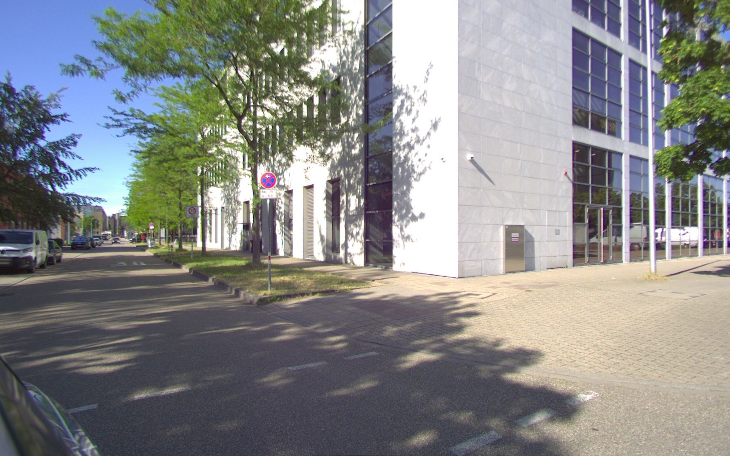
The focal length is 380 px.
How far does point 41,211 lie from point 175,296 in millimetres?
21724

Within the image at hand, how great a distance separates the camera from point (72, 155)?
26.6 meters

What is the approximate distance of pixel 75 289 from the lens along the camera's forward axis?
37.8ft

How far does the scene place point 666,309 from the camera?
6.79 metres

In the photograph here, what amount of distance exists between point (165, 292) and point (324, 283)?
4512 mm

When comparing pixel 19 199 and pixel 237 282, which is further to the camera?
pixel 19 199

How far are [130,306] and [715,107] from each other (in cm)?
1334

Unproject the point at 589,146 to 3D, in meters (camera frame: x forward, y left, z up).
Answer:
(16.67, -10.12, 3.45)

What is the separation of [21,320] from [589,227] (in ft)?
62.3

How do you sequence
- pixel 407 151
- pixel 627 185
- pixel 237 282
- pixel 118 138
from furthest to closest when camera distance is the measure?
pixel 118 138 → pixel 627 185 → pixel 407 151 → pixel 237 282

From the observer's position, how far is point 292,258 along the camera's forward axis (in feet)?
79.4

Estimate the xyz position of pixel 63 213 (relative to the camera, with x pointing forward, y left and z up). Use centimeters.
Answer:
(2494, 1943, 83)

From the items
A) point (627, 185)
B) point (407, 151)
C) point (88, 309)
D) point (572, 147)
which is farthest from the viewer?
point (627, 185)

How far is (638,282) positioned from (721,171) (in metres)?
3.50

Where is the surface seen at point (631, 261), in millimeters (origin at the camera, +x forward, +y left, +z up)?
(18651, -13397, -1668)

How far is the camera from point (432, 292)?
32.0 ft

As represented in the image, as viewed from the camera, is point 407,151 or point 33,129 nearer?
point 407,151

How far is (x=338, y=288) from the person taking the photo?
10243 mm

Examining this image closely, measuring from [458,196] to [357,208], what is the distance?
608cm

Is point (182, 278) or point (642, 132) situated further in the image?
point (642, 132)

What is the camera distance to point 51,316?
747 centimetres

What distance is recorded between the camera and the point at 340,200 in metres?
18.6

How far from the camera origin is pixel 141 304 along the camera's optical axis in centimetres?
869
